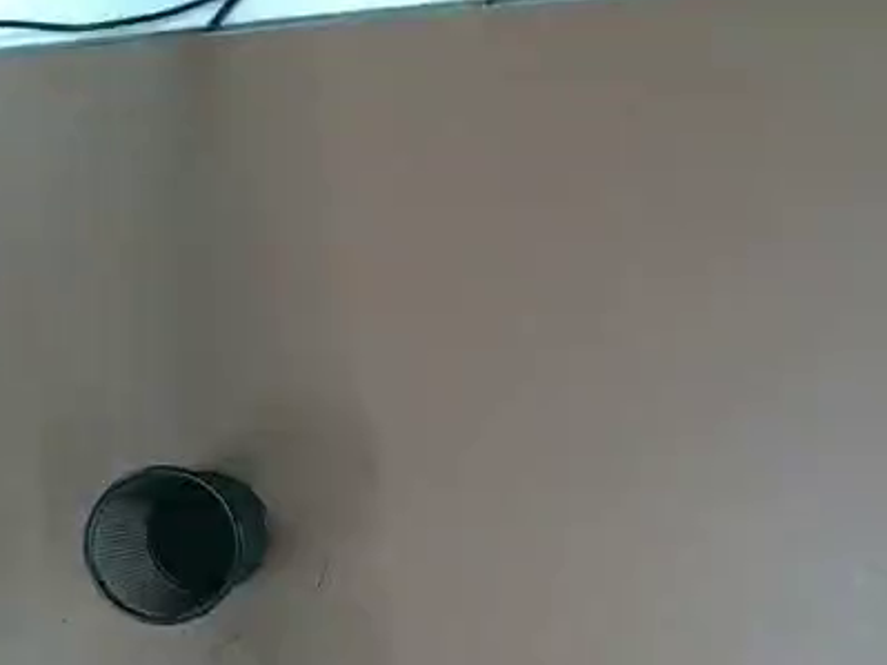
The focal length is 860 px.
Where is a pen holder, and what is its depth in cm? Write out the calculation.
Location: (174, 546)
Endpoints: (83, 544), (267, 544)
Size in the image = 267 - 83 = 184 px
Real size ~ 11.2 cm
Depth = focal length * real size / size in the image = 860 * 11.2 / 184 = 52.3 cm
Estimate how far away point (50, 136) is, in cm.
58.4
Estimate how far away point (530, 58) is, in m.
0.585
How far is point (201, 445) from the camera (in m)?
0.580
